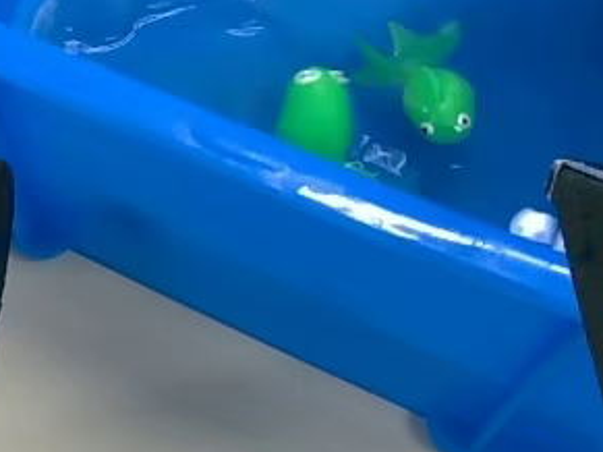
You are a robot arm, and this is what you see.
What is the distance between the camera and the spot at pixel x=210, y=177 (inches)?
Approx. 5.3 inches.
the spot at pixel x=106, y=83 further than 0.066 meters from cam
Yep.
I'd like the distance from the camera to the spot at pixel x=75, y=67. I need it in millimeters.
Approx. 133 millimeters.
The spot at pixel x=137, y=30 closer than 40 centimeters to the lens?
Yep.
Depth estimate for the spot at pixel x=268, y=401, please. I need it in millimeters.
Approx. 190 millimeters.
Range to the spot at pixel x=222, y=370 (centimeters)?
Approx. 19.3 centimeters.
